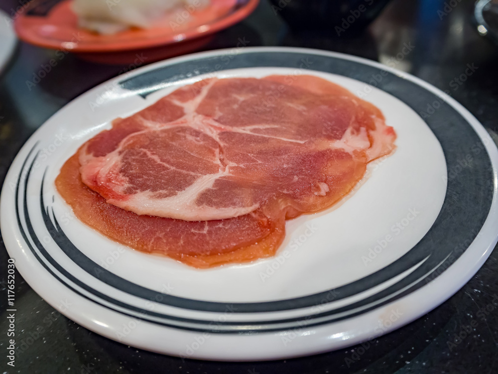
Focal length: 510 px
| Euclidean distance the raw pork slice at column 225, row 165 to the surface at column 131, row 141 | 4 centimetres. |
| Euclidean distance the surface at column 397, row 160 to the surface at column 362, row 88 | 5 centimetres. |
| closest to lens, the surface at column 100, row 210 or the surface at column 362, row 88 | The surface at column 100, row 210. |
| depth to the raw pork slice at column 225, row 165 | 18 centimetres. |
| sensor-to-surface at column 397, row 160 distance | 18 centimetres. |
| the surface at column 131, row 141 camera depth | 19 centimetres. |
